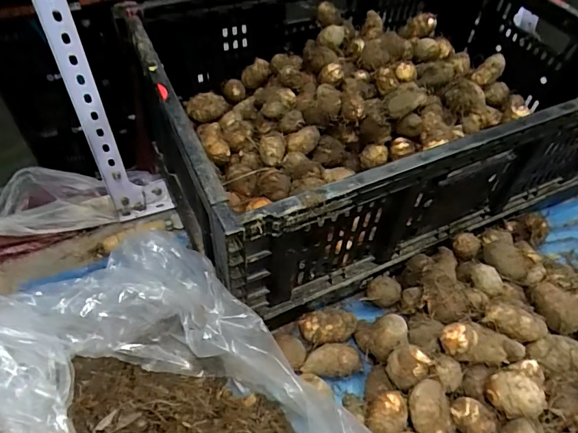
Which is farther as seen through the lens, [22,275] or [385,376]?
[22,275]

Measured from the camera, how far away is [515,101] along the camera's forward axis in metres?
0.667

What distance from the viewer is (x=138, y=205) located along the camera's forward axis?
0.688 m

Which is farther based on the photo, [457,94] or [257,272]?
[457,94]

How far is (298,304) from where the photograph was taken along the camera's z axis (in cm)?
51.4

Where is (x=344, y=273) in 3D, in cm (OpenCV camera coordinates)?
(6.7, 6.9, 53.1)

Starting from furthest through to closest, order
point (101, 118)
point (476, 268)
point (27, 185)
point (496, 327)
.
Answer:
point (27, 185) → point (101, 118) → point (476, 268) → point (496, 327)

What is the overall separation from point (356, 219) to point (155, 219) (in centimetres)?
34.6

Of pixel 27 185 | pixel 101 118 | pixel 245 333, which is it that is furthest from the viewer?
pixel 27 185

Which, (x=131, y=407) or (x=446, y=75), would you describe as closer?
(x=131, y=407)

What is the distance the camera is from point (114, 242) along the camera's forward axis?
1.990ft

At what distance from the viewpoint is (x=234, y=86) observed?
672mm

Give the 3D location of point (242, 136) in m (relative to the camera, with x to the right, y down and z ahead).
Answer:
(-0.065, -0.110, 0.598)

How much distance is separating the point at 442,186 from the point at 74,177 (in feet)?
2.255

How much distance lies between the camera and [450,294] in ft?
1.517

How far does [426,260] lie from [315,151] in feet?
0.668

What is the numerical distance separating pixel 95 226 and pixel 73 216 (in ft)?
0.111

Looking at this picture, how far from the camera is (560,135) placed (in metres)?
0.502

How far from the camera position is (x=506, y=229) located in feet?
1.998

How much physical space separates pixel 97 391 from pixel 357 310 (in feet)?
1.018

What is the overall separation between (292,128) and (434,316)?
11.99 inches

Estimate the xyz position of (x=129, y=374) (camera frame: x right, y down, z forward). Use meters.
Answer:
(-0.169, 0.168, 0.463)

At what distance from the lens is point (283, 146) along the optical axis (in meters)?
0.583
